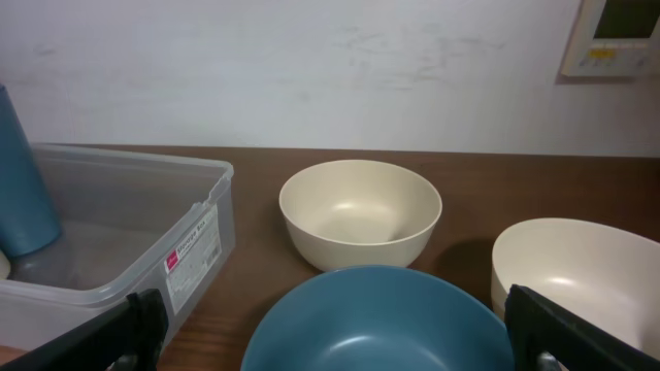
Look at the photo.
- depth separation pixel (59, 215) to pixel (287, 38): 14.7 centimeters
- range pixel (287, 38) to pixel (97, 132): 42.2 centimeters
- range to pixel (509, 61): 54.6 centimeters
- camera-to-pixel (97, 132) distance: 65.2 centimeters
